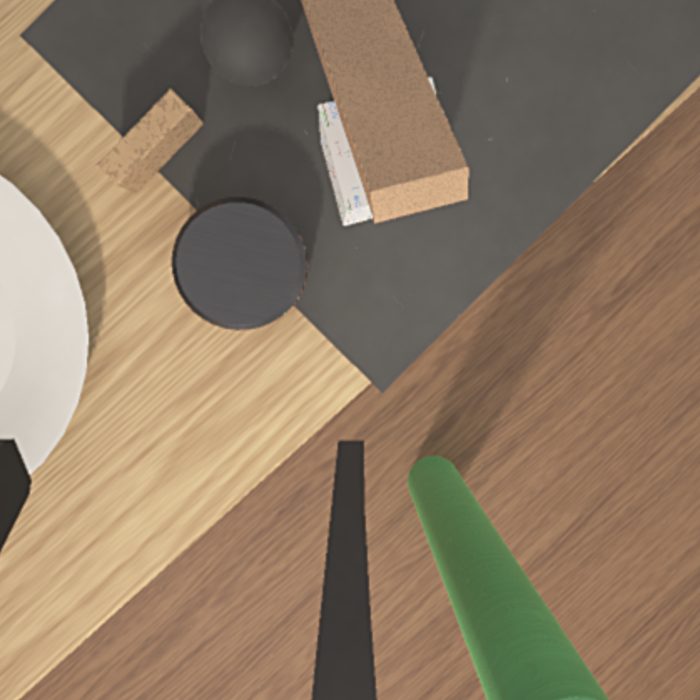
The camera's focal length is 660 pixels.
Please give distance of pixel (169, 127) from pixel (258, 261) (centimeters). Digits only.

9.6

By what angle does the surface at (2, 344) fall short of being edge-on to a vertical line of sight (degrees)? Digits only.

90

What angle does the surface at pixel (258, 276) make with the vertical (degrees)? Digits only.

90

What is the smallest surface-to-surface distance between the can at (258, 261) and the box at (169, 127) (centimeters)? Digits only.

4.2

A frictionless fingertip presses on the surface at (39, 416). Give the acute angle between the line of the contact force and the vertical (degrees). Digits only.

24

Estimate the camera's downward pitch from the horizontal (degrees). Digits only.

84

